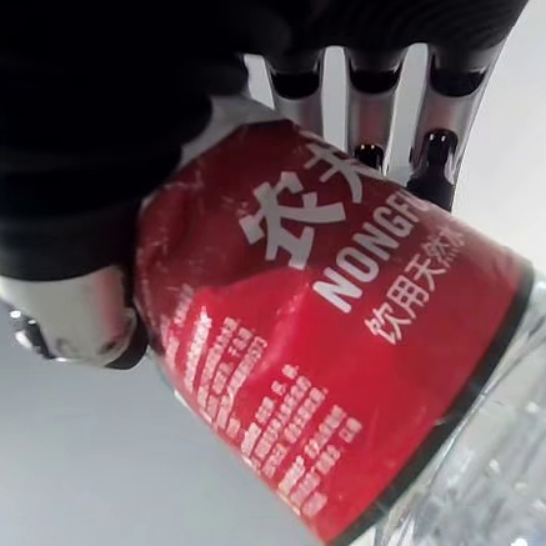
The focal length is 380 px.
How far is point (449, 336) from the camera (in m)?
0.069
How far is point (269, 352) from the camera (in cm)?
7.1
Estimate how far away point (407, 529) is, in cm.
6.7
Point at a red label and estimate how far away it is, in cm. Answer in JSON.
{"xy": [324, 311], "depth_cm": 7.2}
